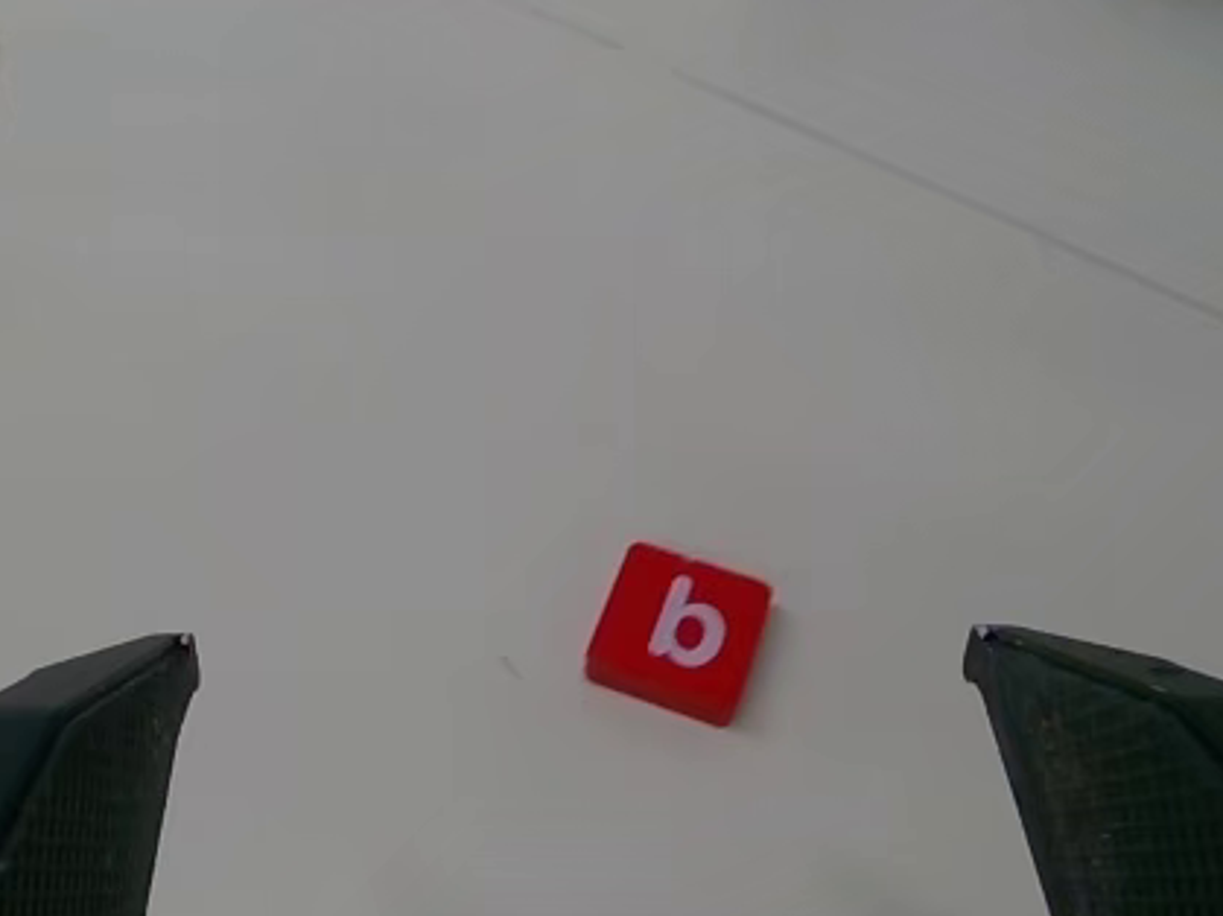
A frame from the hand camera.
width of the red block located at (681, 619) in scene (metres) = 0.029
